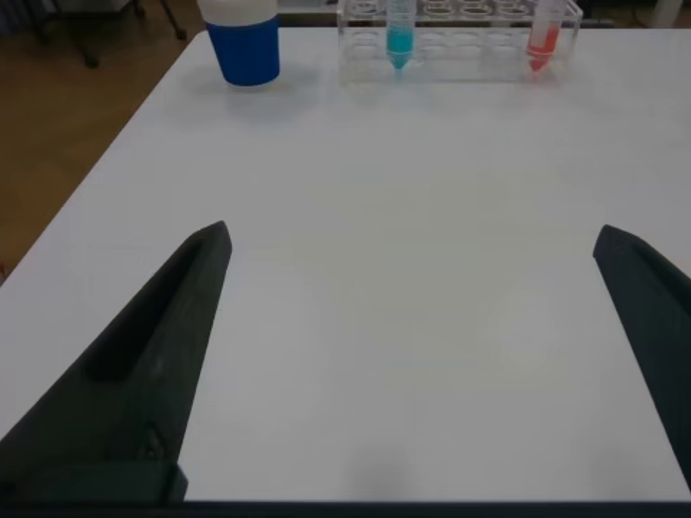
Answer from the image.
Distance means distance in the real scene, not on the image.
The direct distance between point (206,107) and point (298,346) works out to 30 cm.
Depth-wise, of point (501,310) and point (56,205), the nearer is point (501,310).
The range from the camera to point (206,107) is 47 cm.
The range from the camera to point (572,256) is 31 cm.
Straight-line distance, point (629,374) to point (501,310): 8 cm.
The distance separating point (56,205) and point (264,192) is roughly 147 cm.
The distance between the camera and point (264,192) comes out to 37 cm.
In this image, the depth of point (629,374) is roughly 24 cm.
